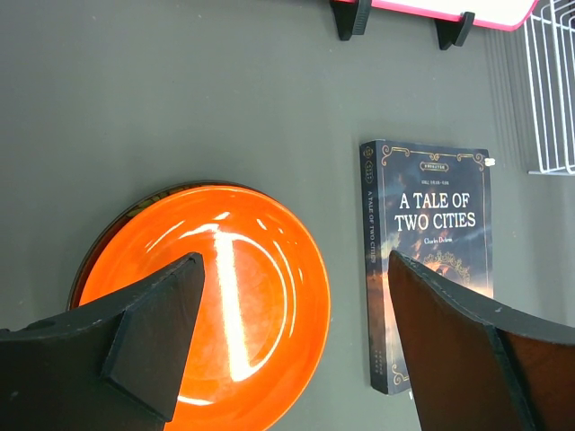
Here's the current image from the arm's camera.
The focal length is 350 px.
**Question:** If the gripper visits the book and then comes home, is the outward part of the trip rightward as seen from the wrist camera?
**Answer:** Yes.

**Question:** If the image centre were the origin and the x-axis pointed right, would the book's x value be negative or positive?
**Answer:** Positive.

